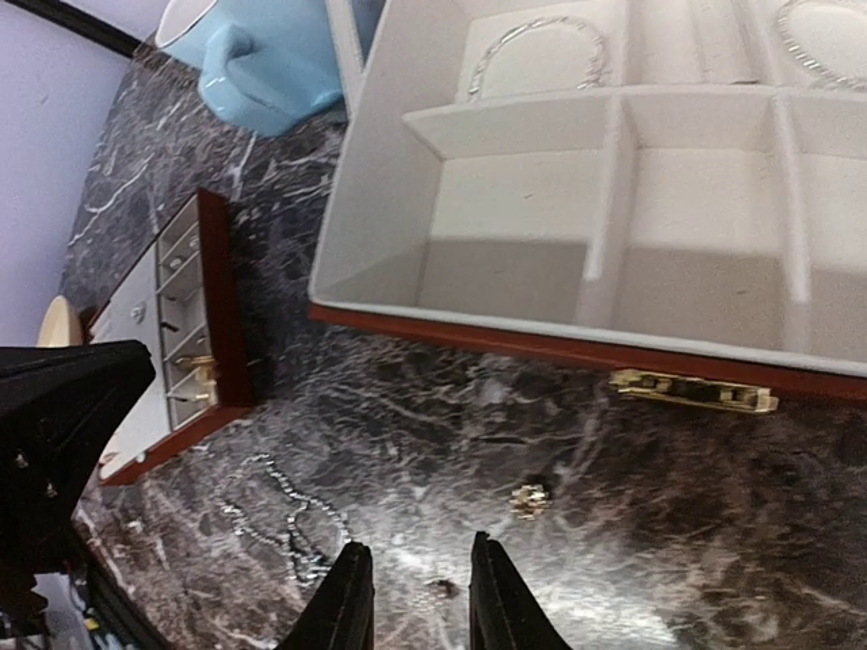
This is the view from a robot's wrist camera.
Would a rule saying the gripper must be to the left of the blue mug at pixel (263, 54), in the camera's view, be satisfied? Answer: No.
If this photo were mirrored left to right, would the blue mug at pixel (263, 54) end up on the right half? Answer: Yes.
